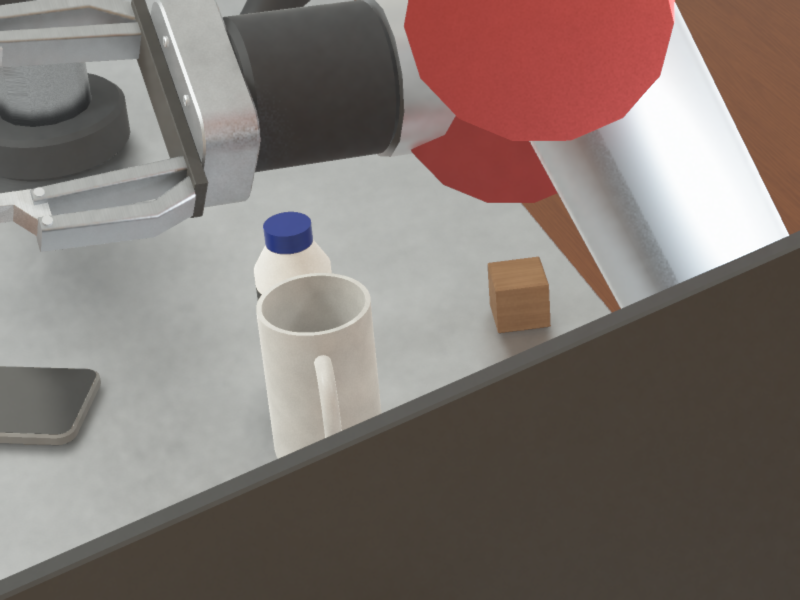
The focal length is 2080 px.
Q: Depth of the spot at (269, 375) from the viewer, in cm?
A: Measured from the camera, the spot at (269, 375) is 121.3 centimeters away.
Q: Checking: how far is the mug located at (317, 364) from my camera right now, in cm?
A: The camera is separated from the mug located at (317, 364) by 117.8 centimeters.
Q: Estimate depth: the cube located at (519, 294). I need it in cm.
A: The depth of the cube located at (519, 294) is 133.1 centimeters.
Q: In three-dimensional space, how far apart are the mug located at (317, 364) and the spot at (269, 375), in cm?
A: From the mug located at (317, 364) to the spot at (269, 375) it is 4.7 centimeters.
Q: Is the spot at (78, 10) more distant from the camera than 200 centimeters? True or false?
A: False
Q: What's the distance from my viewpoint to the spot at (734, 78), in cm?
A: Relative to the camera, the spot at (734, 78) sits at a depth of 354.6 centimeters.
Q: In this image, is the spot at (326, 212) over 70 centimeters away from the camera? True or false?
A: True
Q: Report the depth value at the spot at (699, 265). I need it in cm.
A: The distance from the camera to the spot at (699, 265) is 82.3 centimeters.
